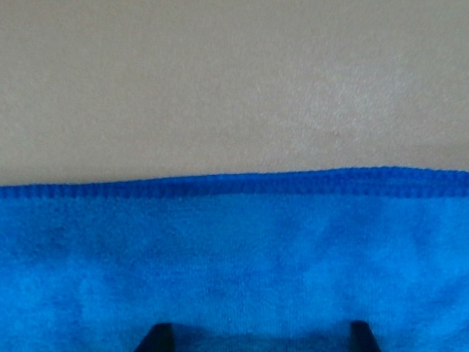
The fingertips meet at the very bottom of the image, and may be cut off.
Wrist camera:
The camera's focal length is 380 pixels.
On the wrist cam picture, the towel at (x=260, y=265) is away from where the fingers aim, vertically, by 36 mm up.
